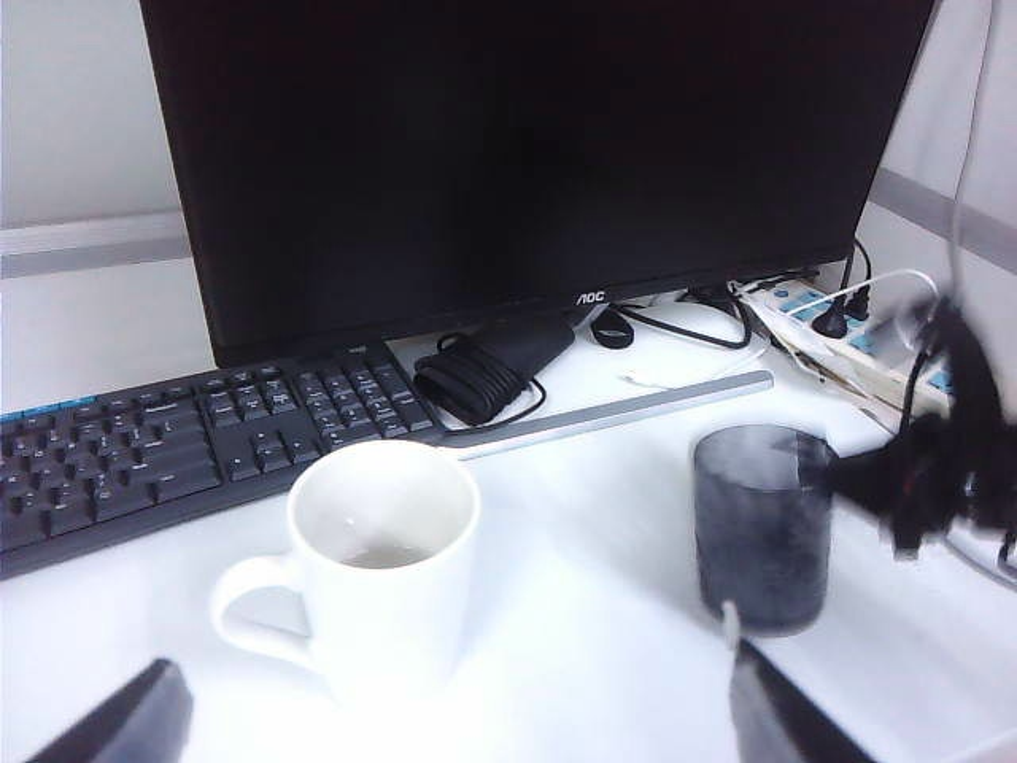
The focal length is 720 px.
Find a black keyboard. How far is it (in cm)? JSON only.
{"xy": [104, 469], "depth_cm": 45.9}
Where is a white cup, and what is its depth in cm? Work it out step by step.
Pixel: (383, 515)
Opposite edges: (311, 670), (427, 448)
Size in the image = sqrt((427 - 311)^2 + (670 - 448)^2) = 250 px
Real size ≈ 12.5 cm
Distance from the camera = focal length * real size / size in the image = 720 * 12.5 / 250 = 36.0 cm
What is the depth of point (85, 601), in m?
0.408
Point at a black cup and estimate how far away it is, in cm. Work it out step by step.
Pixel: (785, 557)
Opposite edges: (763, 425), (763, 633)
Size in the image = 633 - 425 = 208 px
Real size ≈ 11.8 cm
Distance from the camera = focal length * real size / size in the image = 720 * 11.8 / 208 = 40.8 cm
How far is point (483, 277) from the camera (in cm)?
49.7
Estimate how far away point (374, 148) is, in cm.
41.0
